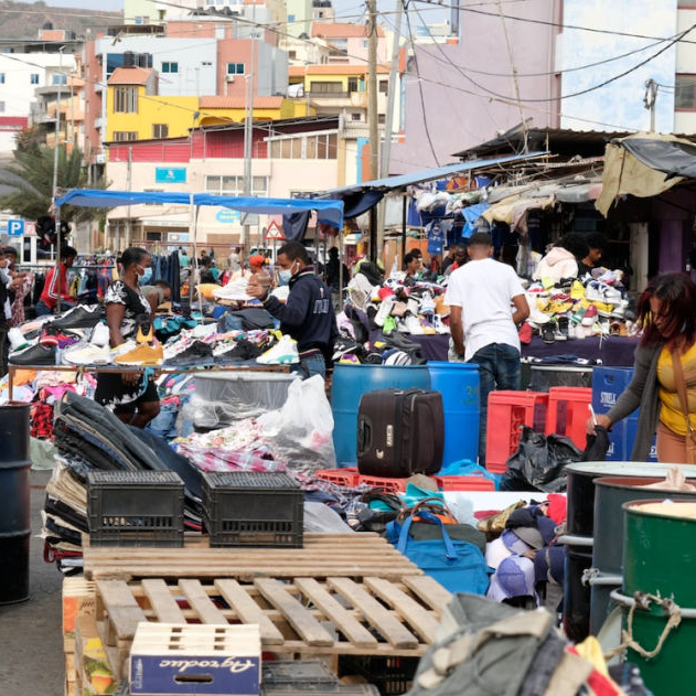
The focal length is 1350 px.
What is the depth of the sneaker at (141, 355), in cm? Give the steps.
Edge pixels: (114, 357), (163, 357)
Actual size across the view ≈ 38.8 cm
Size in the image = 163 - 114 = 49 px
Depth = focal length * actual size / size in the image = 1350 * 38.8 / 49 = 1069.0 cm
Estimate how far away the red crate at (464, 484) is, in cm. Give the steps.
Edge pixels: (437, 483), (493, 483)
Actual size across the view ≈ 36.9 cm
Size in the image = 493 - 437 = 56 px
Depth = focal length * actual size / size in the image = 1350 * 36.9 / 56 = 889.6 cm
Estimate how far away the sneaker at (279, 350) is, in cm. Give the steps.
Edge pixels: (256, 359), (299, 359)
Actual size across the view ≈ 36.6 cm
Size in the image = 299 - 256 = 43 px
Depth = focal length * actual size / size in the image = 1350 * 36.6 / 43 = 1149.1 cm
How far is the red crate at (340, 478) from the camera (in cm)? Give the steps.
Edge pixels: (315, 474), (360, 474)
Actual size across the view ≈ 31.1 cm
Size in the image = 360 - 315 = 45 px
Depth = focal length * actual size / size in the image = 1350 * 31.1 / 45 = 933.0 cm
